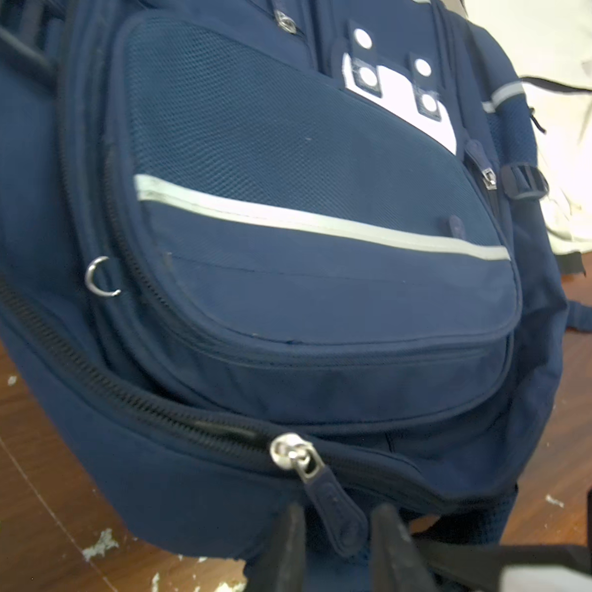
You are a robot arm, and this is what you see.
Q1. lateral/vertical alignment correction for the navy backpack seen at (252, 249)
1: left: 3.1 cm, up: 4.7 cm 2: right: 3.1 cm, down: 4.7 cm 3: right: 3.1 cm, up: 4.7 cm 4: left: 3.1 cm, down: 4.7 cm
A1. 1: left: 3.1 cm, up: 4.7 cm

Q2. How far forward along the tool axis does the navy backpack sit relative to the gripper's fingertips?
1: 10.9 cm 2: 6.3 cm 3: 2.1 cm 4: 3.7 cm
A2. 2: 6.3 cm

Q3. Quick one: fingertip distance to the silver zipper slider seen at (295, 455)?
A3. 1.8 cm

